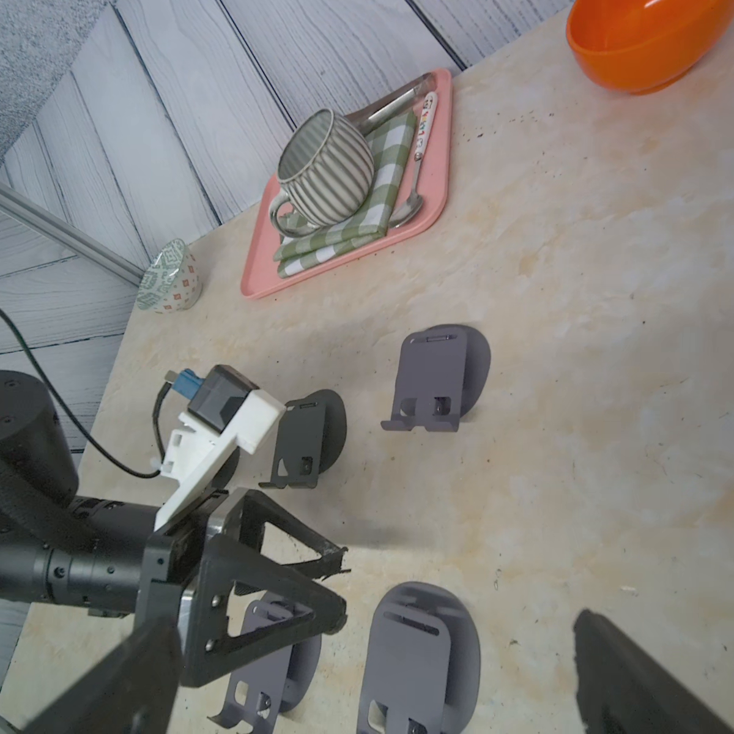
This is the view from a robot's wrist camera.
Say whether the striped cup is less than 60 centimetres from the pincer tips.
Yep.

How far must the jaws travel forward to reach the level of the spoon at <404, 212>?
About 38.1 centimetres, forward only.

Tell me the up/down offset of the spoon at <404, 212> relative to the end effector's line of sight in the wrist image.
Jog 5.2 centimetres up.

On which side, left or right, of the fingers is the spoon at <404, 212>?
The spoon at <404, 212>? right.

